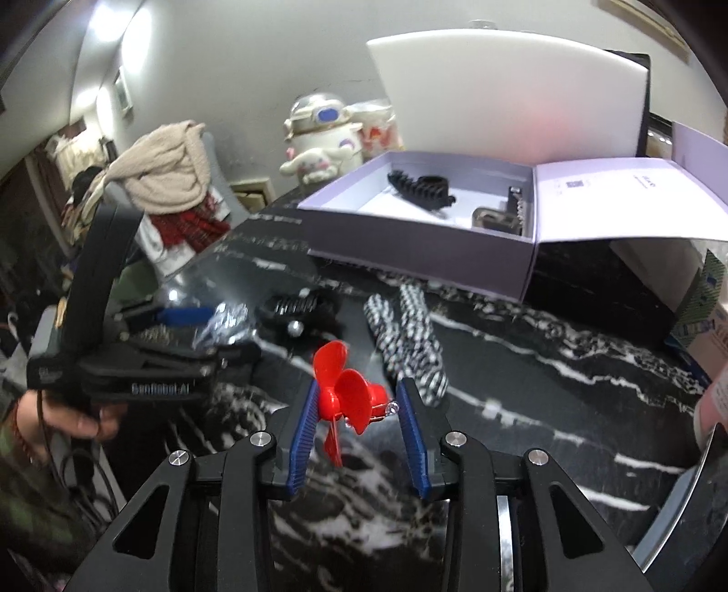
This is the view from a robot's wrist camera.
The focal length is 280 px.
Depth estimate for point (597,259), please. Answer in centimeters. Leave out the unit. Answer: 13.8
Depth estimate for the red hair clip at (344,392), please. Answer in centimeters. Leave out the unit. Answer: 11.2
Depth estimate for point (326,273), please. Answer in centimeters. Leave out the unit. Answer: 27.0
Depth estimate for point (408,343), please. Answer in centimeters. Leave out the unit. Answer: 16.5
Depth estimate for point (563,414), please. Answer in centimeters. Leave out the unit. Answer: 13.1
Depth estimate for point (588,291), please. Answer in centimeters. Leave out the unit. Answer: 16.3
